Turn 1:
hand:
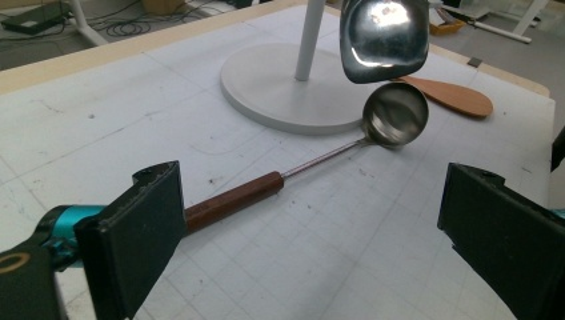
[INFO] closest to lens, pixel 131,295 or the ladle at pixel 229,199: pixel 131,295
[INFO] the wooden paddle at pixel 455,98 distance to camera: 0.404 metres
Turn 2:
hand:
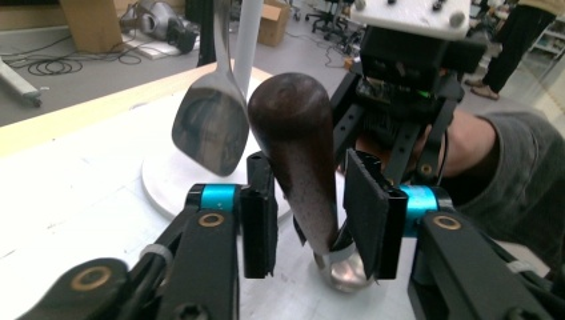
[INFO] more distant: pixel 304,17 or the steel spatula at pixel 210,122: pixel 304,17
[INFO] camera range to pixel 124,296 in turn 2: 0.051 metres
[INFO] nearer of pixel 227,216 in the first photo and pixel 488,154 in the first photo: pixel 227,216 in the first photo
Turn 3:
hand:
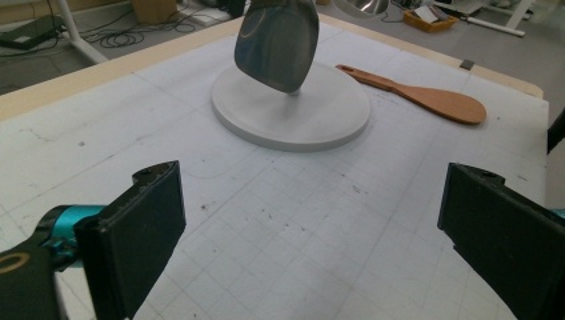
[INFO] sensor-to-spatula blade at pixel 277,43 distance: 0.279 metres
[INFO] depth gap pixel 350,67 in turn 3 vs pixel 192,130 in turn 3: 0.128 metres
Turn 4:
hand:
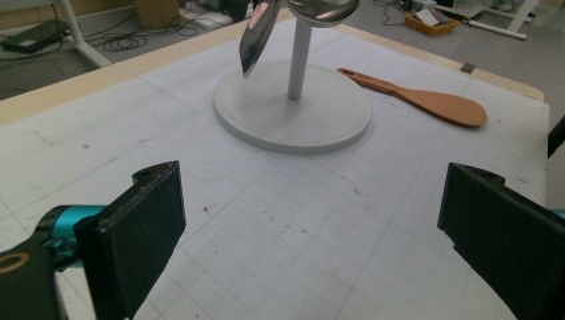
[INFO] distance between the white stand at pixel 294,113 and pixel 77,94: 0.280 metres
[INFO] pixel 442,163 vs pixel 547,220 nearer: pixel 547,220
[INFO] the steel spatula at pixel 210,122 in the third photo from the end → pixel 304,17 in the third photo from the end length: 3.906 metres
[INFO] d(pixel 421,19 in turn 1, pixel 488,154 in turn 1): 0.188 metres
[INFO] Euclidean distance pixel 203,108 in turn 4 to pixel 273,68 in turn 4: 0.132 metres
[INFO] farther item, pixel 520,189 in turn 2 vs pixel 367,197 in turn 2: pixel 520,189 in turn 2
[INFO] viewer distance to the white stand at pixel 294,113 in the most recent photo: 0.357 metres
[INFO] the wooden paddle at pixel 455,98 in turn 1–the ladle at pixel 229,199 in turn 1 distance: 0.354 metres
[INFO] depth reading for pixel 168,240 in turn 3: 0.085 metres
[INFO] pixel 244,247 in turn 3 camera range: 0.231 metres
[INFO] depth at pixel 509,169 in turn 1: 0.320 metres
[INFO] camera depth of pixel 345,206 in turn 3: 0.270 metres
